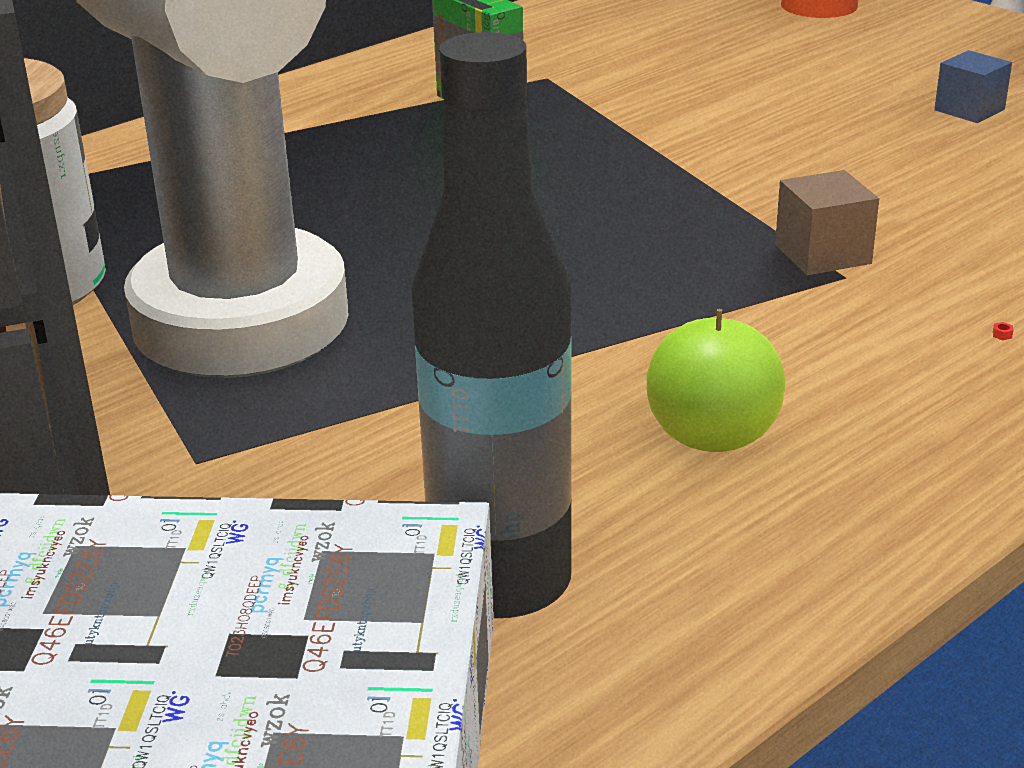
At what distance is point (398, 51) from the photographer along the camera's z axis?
119.8 cm

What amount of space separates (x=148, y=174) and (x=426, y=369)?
19.39 inches

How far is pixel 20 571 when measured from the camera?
563 millimetres

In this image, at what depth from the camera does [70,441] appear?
65.1 cm

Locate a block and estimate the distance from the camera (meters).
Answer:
[826, 222], 0.857 meters

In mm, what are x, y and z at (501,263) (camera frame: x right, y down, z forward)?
(-4, -43, 552)

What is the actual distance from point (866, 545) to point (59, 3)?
33.86 inches

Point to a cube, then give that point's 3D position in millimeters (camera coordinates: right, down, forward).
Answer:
(972, 86), at (311, -201, 1043)

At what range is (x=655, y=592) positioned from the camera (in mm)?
641

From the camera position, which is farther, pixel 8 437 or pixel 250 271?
pixel 250 271

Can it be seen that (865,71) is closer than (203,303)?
No

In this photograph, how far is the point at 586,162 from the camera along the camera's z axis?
1.010m

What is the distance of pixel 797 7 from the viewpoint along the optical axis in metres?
1.246

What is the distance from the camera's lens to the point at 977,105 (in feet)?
3.432

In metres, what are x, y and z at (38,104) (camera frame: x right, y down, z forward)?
(-0.245, -0.144, 0.798)

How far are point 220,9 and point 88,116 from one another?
0.644 metres

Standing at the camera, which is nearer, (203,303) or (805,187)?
(203,303)

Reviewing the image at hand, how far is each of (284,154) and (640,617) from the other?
31.1 cm

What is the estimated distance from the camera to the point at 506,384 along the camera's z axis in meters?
0.570
